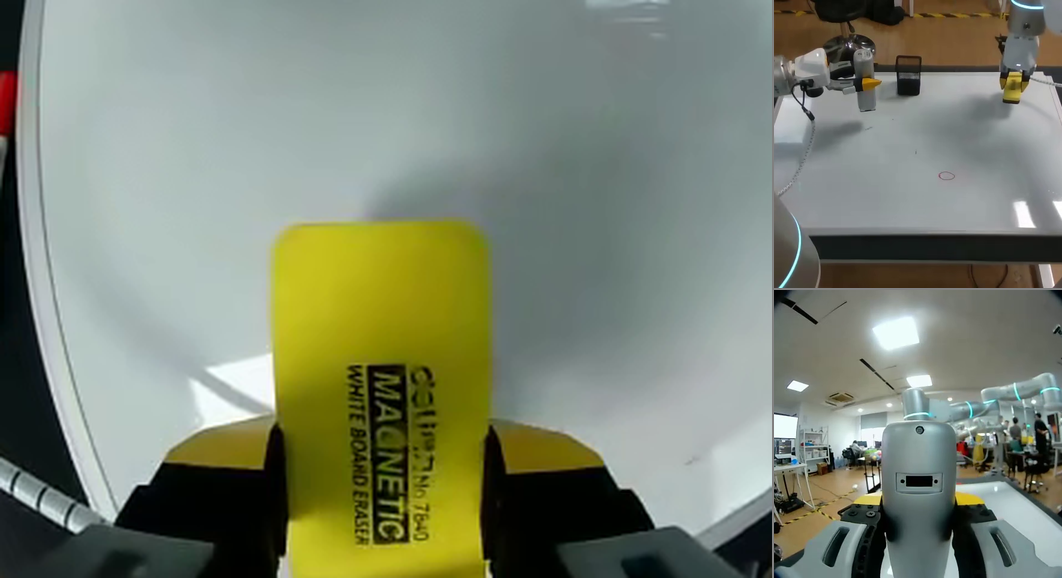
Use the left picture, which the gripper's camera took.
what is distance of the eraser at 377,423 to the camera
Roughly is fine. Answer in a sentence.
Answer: In camera coordinates, the eraser at 377,423 has a depth of 10 centimeters.
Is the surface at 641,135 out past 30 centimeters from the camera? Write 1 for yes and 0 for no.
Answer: 0
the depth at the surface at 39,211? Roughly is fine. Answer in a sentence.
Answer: Judging by eye, the surface at 39,211 is 18 centimeters from the camera.
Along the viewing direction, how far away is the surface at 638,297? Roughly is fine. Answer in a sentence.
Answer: Along the camera's viewing axis, the surface at 638,297 is 17 centimeters out.
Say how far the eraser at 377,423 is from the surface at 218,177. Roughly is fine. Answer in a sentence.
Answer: The distance from the eraser at 377,423 to the surface at 218,177 is 13 centimeters.
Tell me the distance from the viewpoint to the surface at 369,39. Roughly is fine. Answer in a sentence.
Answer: The surface at 369,39 has a depth from the camera of 17 centimeters.
